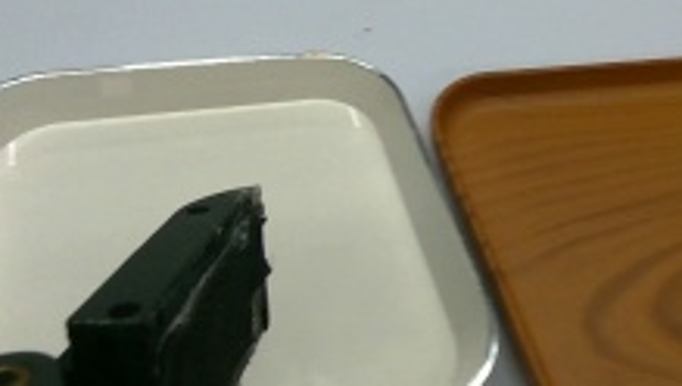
Please report the distance between the lens and the spot at pixel x=17, y=172. Use centimeters. Roughly is fine. Around 24 cm.
How much is the distance from the spot at pixel x=29, y=38 to the dish at x=337, y=266? Use centimeters. Roughly is fine. Around 16 cm.
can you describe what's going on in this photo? a white tray with rounded corners sits next to a brown one on a pale surface. a dark gripper part pokes in from the lower left, over the white tray. both trays look empty in the parts that are visible.
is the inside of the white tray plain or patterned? plain, no pattern
In terms of depth, which comes first from the camera: the spot at pixel x=135, y=185 or the spot at pixel x=487, y=331? The spot at pixel x=487, y=331.
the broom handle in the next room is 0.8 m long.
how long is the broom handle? the broom handle is 0.8 m long.
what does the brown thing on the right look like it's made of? wood, or something wood-look
What's the camera's distance to the dish at x=337, y=266? Use centimeters. Roughly is fine. Around 22 cm.
